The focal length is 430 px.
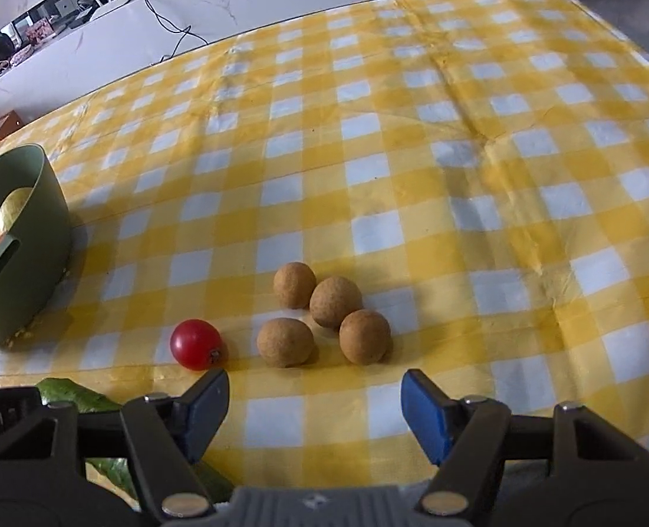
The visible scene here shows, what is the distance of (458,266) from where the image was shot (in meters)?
0.236

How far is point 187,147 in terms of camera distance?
0.384 m

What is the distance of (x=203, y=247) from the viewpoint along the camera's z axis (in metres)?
0.298

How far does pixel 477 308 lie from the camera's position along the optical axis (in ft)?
0.717

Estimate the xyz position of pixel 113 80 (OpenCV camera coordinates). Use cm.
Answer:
(-92.0, -80.8, 166.3)

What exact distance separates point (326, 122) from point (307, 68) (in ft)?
0.358

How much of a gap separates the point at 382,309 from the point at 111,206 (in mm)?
267

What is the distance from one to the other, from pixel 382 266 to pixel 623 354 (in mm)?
143

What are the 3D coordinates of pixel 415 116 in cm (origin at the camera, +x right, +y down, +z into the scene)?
(7.1, -11.6, 33.0)

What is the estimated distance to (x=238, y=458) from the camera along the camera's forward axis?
203 mm

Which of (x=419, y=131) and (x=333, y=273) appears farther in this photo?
(x=419, y=131)

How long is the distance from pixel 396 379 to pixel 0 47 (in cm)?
256.9

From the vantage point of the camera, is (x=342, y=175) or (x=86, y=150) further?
(x=86, y=150)

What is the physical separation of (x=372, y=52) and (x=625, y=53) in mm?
267

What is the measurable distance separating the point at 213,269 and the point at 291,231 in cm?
5.7

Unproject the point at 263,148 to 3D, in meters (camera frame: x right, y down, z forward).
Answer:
(-0.050, -0.094, 0.351)

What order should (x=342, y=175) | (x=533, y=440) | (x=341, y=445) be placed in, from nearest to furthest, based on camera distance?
(x=533, y=440), (x=341, y=445), (x=342, y=175)

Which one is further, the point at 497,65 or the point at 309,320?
the point at 497,65

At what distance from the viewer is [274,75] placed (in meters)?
0.428

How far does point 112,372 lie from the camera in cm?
25.2

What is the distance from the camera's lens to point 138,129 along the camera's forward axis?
437mm

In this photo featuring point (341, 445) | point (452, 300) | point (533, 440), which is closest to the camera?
point (533, 440)

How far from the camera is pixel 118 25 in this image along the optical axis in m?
1.476
